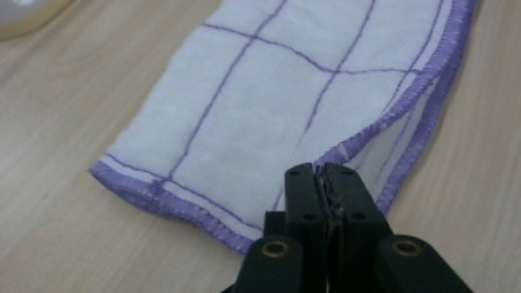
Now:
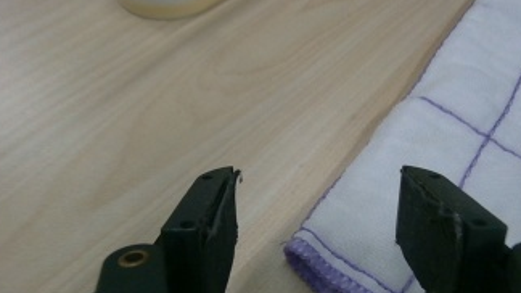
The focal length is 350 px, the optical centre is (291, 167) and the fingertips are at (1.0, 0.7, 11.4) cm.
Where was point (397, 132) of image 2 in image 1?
[179, 58]
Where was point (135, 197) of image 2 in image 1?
out of view
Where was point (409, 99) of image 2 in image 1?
[194, 29]
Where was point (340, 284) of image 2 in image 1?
[121, 183]
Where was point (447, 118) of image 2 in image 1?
[221, 33]
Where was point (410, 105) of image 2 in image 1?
[192, 33]
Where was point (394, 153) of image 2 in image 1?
[175, 74]
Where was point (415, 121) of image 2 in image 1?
[194, 44]
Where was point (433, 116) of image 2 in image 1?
[209, 36]
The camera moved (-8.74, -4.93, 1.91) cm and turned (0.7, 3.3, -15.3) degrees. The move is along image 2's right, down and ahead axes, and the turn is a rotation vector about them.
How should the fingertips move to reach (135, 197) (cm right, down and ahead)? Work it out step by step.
Same point in image 1: out of view, so can't triangulate
Estimated depth ≈ 14.3 cm
Right of the camera = (x - centre x) * depth / focal length = (135 - 291) * 14.3 / 350 = -6.4 cm
Down from the camera = (y - centre y) * depth / focal length = (197 - 167) * 14.3 / 350 = 1.2 cm
Offset = (right, down, depth) - fingertips = (-6.4, 1.2, 14.3) - (1.0, 0.7, 11.4) = (-7.4, 0.5, 2.9) cm
Between the fingers? no
